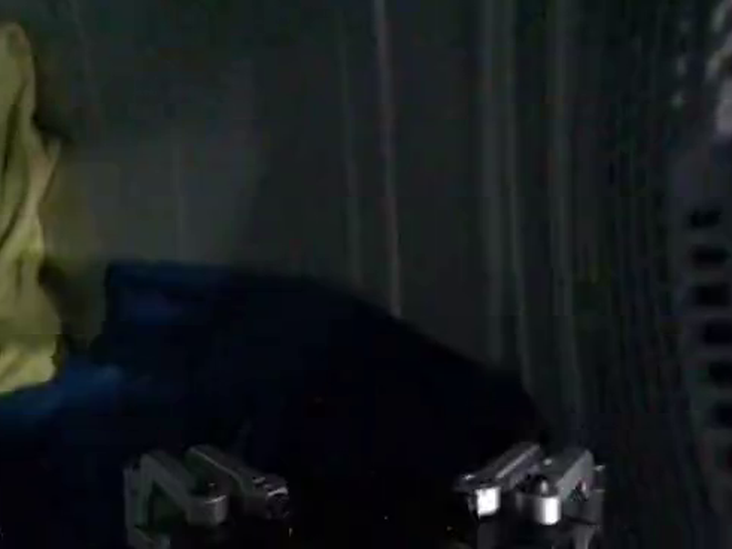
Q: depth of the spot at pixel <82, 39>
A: roughly 25.0 cm
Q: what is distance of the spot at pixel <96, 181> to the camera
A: roughly 27.3 cm
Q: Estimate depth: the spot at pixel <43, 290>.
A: roughly 28.4 cm
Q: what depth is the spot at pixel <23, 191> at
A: roughly 27.1 cm
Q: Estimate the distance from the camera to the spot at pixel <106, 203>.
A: roughly 27.4 cm
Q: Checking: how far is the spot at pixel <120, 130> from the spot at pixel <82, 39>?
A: roughly 5.0 cm
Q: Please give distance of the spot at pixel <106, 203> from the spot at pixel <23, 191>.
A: roughly 5.1 cm
